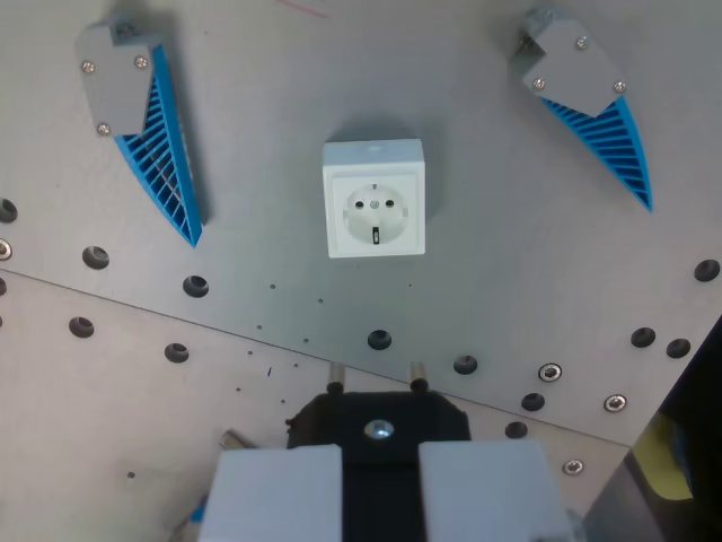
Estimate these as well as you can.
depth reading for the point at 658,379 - 52.8 cm.
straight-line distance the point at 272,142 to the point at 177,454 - 27.5 cm.
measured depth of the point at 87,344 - 51.4 cm.
